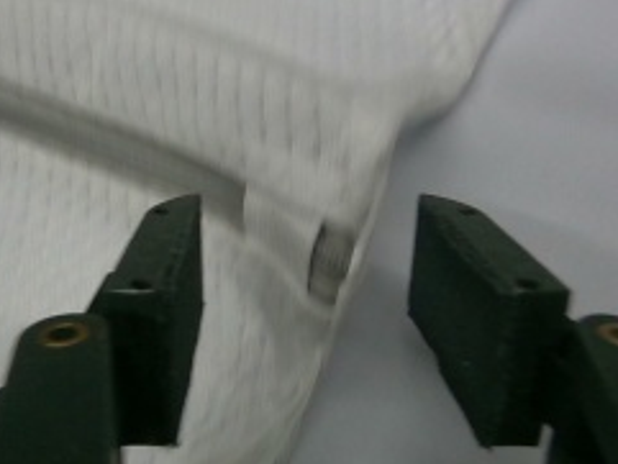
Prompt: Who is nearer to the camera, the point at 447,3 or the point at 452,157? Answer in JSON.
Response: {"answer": "point at 452,157"}

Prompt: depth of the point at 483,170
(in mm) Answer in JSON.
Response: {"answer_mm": 133}

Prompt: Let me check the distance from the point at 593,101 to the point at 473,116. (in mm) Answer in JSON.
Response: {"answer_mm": 29}

